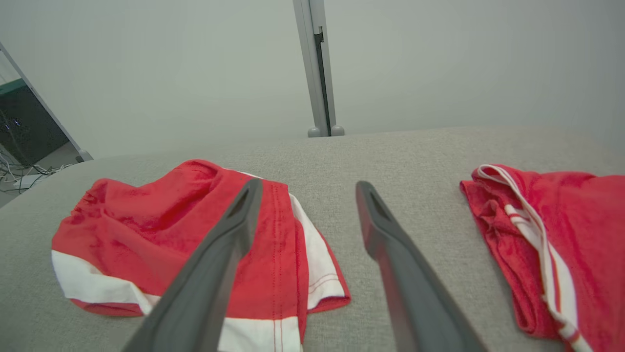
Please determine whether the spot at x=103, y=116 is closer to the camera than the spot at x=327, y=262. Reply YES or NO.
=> NO.
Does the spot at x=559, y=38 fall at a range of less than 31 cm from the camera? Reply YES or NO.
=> NO.
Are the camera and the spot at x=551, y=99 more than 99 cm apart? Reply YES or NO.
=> NO.
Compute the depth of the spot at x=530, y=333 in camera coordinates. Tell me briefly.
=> 14.7 cm.
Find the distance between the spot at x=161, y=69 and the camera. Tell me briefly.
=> Somewhere near 66.8 cm.
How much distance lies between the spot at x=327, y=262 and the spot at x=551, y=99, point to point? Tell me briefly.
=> Roughly 71.5 cm.
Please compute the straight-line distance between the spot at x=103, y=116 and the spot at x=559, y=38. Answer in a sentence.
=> I get 130.0 cm.
